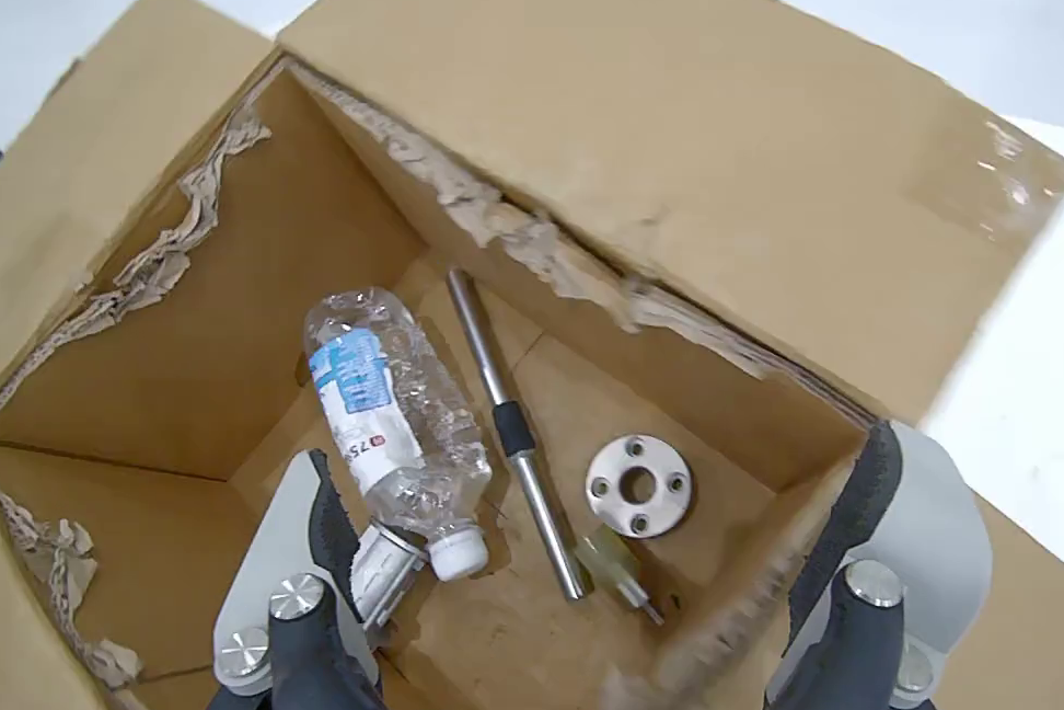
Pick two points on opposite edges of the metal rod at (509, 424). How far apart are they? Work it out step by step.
Real size ≈ 21.8 cm
Edge pixels: (453, 270), (575, 600)
Apparent size = sqrt((575 - 453)^2 + (600 - 270)^2) = 352 px
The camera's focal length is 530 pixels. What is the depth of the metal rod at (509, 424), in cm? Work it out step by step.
Depth = focal length * real size / apparent size = 530 * 21.8 / 352 = 32.8 cm
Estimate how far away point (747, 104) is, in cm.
18.0
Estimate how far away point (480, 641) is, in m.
0.300
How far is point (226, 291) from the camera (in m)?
0.271
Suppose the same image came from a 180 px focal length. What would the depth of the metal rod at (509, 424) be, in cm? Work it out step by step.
Depth = focal length * real size / apparent size = 180 * 21.8 / 352 = 11.1 cm
